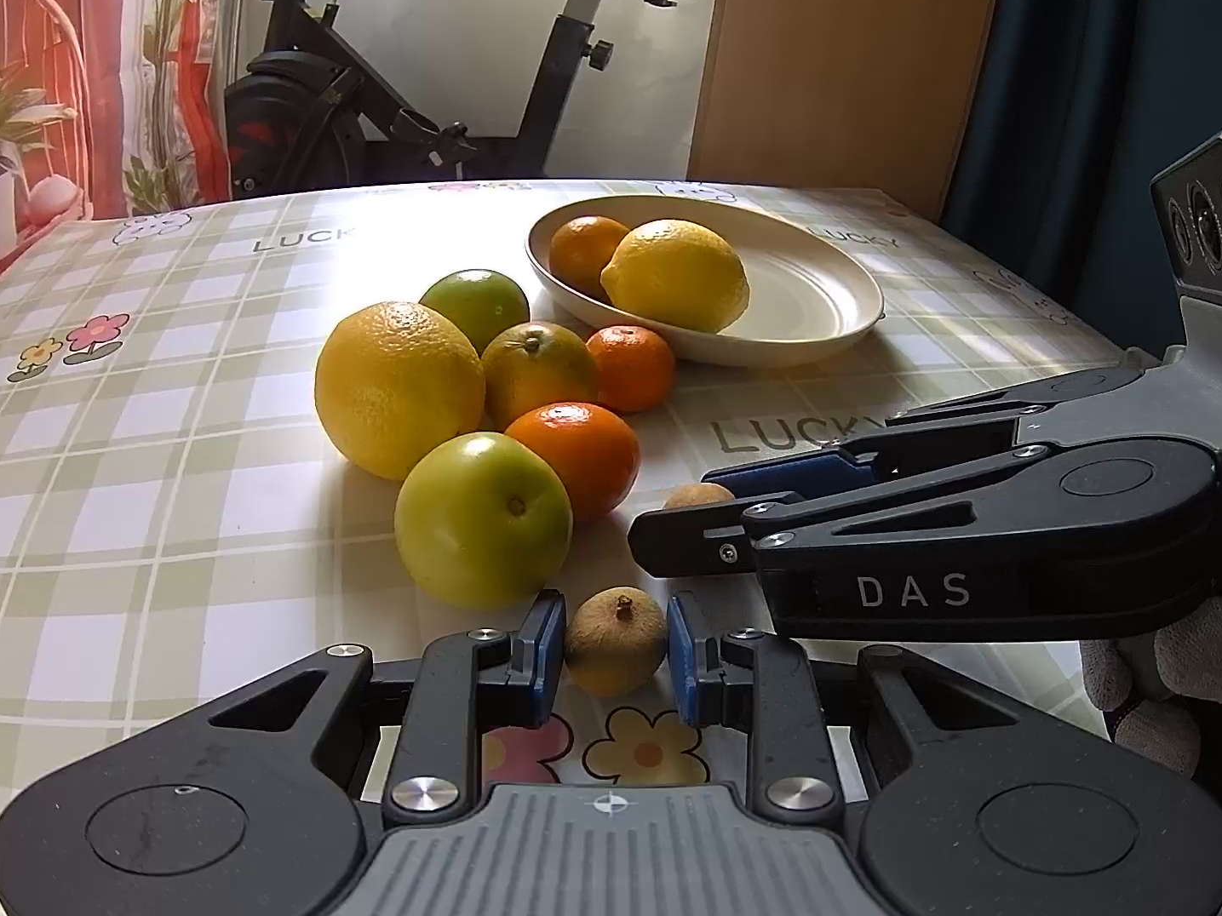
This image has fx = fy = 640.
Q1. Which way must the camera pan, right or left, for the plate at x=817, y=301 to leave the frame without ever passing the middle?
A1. Left

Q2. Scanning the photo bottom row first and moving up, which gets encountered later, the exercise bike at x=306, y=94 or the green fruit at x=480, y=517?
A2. The exercise bike

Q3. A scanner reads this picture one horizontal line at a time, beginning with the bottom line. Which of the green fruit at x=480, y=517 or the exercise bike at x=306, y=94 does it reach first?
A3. The green fruit

